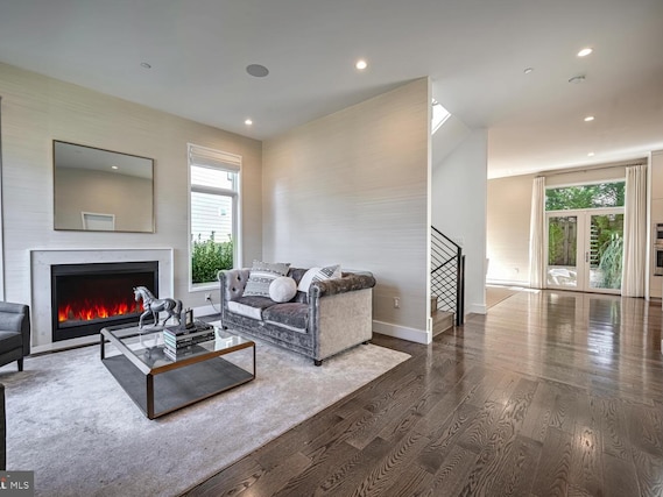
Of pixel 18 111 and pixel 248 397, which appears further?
pixel 18 111

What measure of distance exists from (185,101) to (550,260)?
908 centimetres

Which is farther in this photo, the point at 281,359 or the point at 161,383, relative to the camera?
the point at 281,359

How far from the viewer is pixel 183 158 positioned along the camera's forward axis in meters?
4.63

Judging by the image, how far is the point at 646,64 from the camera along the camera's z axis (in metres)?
3.29

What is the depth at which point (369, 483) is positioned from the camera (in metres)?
1.53

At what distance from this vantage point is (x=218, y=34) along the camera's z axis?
277cm

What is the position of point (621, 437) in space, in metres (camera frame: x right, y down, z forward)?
(1.83, 1.19, 1.91)

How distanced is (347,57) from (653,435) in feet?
12.8

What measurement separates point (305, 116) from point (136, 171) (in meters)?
2.60

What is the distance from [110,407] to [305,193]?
3669mm

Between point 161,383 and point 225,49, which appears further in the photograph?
point 225,49

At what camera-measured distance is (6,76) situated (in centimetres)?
318

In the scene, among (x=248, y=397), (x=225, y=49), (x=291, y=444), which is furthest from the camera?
(x=225, y=49)

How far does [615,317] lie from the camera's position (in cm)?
499

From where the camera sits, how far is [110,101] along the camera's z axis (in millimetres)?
3895

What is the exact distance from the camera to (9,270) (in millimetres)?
3191

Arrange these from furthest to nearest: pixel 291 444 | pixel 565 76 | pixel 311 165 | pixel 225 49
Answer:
pixel 311 165 → pixel 565 76 → pixel 225 49 → pixel 291 444

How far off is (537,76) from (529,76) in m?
0.10

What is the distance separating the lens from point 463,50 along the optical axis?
9.98 ft

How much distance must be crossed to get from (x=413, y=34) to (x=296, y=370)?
132 inches

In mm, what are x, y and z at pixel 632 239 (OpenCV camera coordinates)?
(6671, -209, 6718)

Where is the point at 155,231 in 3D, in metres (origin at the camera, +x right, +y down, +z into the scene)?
(-2.62, -0.26, 4.35)
